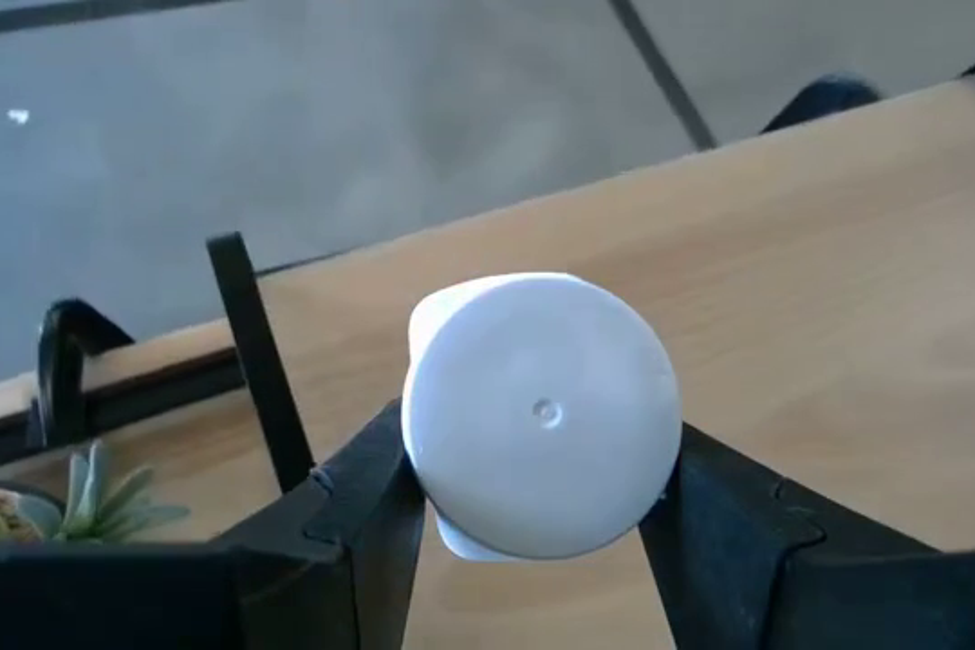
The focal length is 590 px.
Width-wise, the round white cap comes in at 4 cm.
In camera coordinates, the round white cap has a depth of 8 cm.
